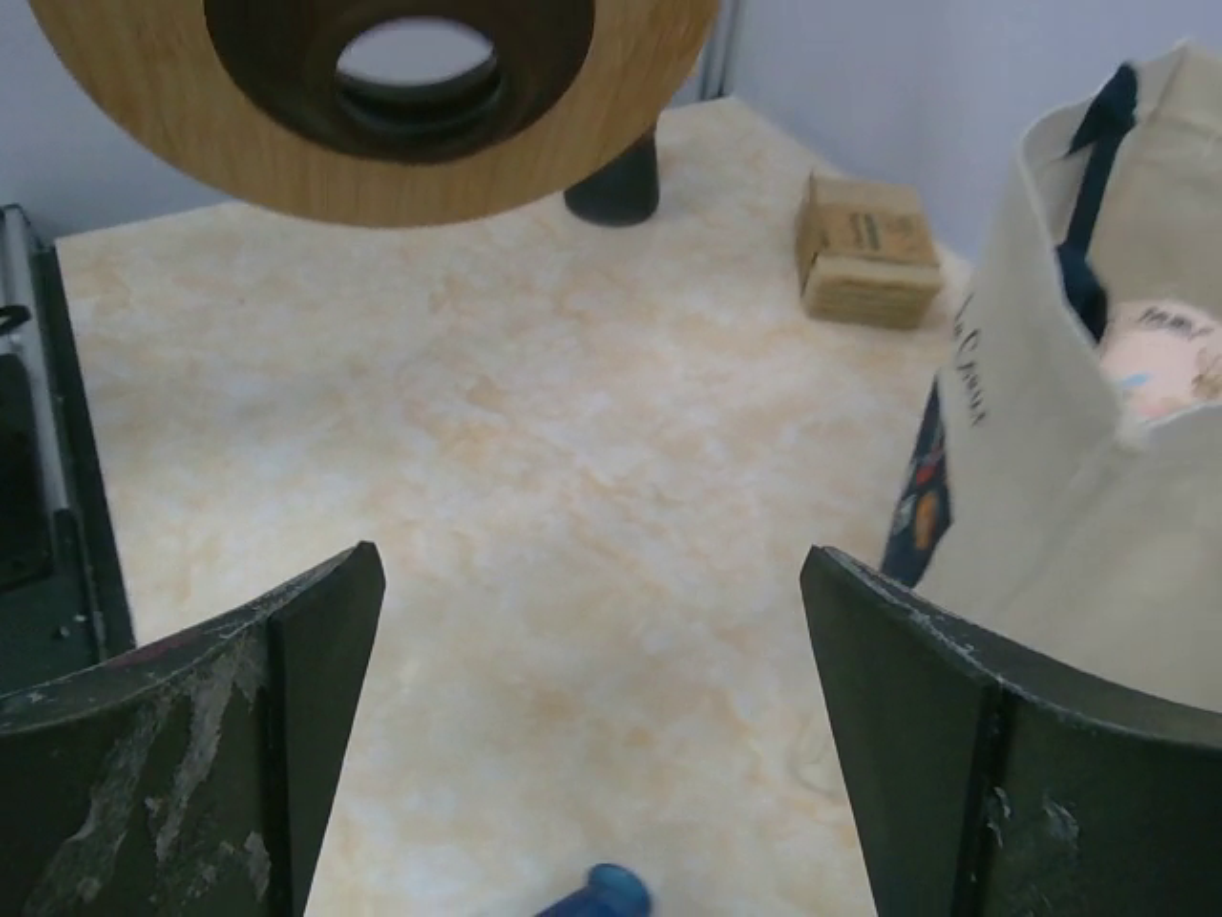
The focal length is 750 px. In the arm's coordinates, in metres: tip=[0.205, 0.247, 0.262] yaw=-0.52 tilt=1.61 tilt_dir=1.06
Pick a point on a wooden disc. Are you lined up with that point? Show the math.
Wooden disc: at (587, 75)
Going straight down, the gripper lands at: (557, 886)
Gap right in the image ≈ -0.006 m (measured in the arm's xy plane; from this camera angle, the point appears right of the landing spot)
Gap up in the image ≈ 0.074 m
Image right, in the arm's axes = (cos(yaw), sin(yaw)) = (cos(-0.52), sin(-0.52)) = (0.868, -0.497)
Image up, in the arm's axes = (-sin(yaw), cos(yaw)) = (0.497, 0.868)
Move = gap right · image right + gap up · image up = -0.006 · (0.868, -0.497) + 0.074 · (0.497, 0.868) = (0.032, 0.067) m
Target = tip + move = (0.205, 0.247) + (0.032, 0.067) = (0.237, 0.314) m
Distance to move = √(0.032² + 0.067²) = 0.074 m
Lined up (within 0.02 m)? 0.074 ≥ 0.02, so no
